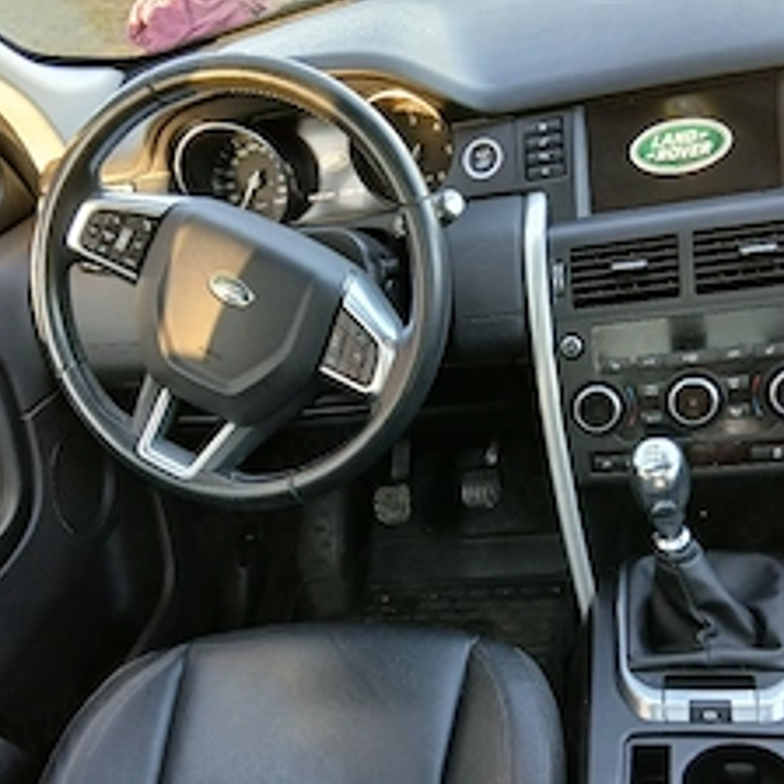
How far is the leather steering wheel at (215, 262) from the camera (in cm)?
92.0
